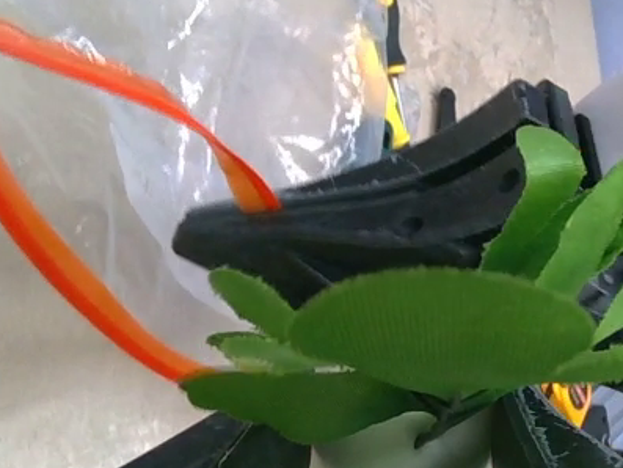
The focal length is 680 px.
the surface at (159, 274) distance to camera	0.340 metres
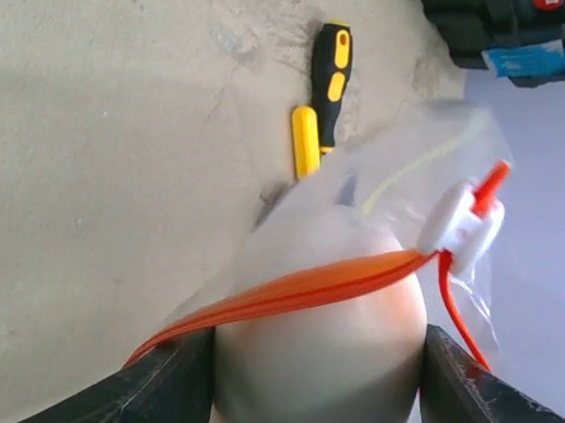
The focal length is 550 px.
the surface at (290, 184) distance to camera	0.447 metres
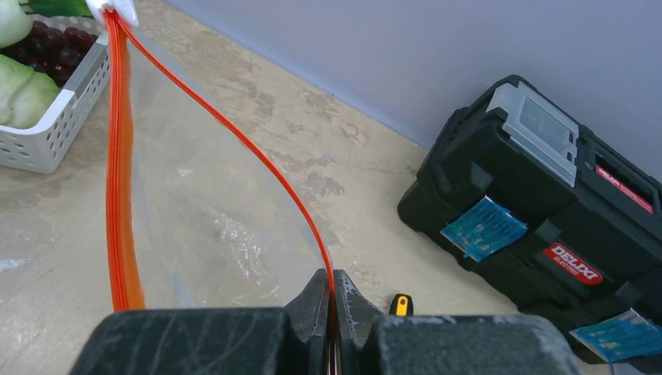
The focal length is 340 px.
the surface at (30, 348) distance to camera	0.292 metres
